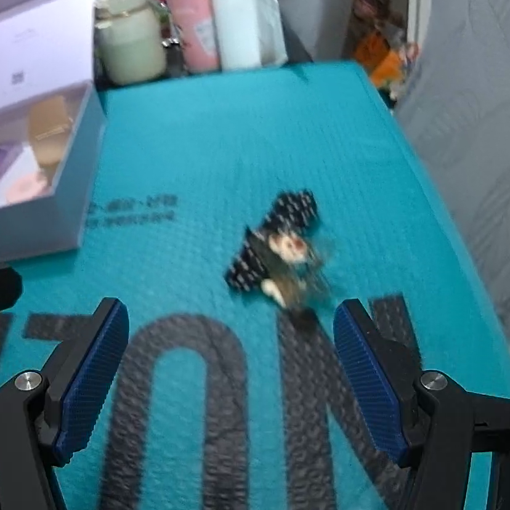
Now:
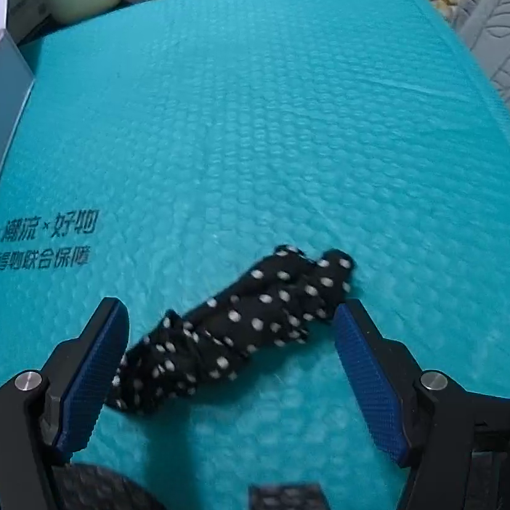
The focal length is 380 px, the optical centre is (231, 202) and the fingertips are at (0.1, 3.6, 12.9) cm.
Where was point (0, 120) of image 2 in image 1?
[92, 143]
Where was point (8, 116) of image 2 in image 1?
[95, 141]
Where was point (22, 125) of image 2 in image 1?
[105, 148]
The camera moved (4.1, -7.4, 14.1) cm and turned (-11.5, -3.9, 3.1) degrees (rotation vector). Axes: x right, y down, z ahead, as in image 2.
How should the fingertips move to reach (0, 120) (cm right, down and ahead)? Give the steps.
Same point in image 1: (92, 143)
Lens distortion: too large to triangulate
Depth ≈ 24.3 cm
Right of the camera ≈ -17.3 cm
Down from the camera ≈ -6.2 cm
Offset = (right, down, depth) − fingertips = (-17.3, -6.2, 24.3) − (0.1, 3.6, 12.9) = (-17.4, -9.8, 11.4) cm
Between the fingers? no
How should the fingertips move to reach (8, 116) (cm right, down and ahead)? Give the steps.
Same point in image 1: (95, 141)
Lens distortion: too large to triangulate
Depth ≈ 25.3 cm
Right of the camera ≈ -17.3 cm
Down from the camera ≈ -6.7 cm
Offset = (right, down, depth) − fingertips = (-17.3, -6.7, 25.3) − (0.1, 3.6, 12.9) = (-17.4, -10.3, 12.4) cm
Between the fingers? no
